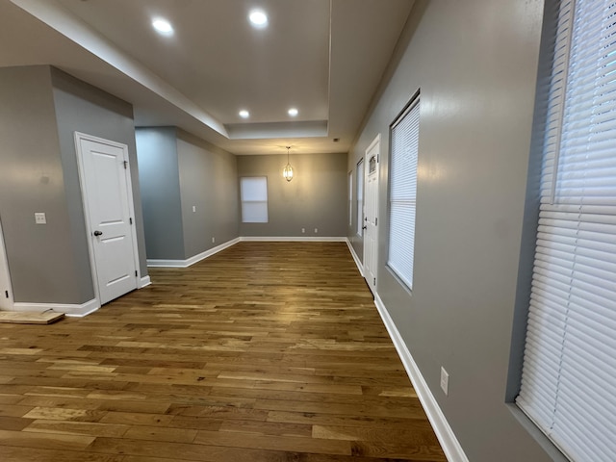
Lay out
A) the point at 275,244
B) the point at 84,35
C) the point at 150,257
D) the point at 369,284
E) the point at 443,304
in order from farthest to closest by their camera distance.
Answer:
the point at 275,244 > the point at 150,257 > the point at 369,284 > the point at 84,35 > the point at 443,304

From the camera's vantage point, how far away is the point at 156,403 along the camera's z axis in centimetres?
170

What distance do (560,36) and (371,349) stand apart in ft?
7.43

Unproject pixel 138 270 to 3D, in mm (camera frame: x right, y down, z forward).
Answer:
(-2674, 629, 3922)

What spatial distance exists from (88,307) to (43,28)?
2835 mm

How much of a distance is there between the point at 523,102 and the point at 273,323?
2660 mm

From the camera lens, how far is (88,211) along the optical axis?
3059 millimetres

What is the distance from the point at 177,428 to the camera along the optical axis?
1.52m

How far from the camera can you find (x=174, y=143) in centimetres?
480

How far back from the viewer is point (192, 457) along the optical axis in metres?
1.35

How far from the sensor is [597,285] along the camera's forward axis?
662 millimetres

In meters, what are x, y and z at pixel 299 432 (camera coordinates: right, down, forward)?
(-0.05, 1.20, 1.48)

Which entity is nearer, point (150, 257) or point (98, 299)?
point (98, 299)

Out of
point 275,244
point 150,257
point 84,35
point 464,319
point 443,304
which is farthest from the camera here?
point 275,244

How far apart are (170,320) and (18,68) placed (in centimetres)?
312

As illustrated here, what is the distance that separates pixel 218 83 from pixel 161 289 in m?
3.24

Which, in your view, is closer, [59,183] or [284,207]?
[59,183]

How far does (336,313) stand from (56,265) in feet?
11.0

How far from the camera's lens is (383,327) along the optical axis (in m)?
2.65

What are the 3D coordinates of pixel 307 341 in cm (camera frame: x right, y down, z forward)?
(0, 107, 242)

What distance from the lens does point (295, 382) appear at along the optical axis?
1.88 metres

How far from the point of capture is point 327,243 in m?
7.60
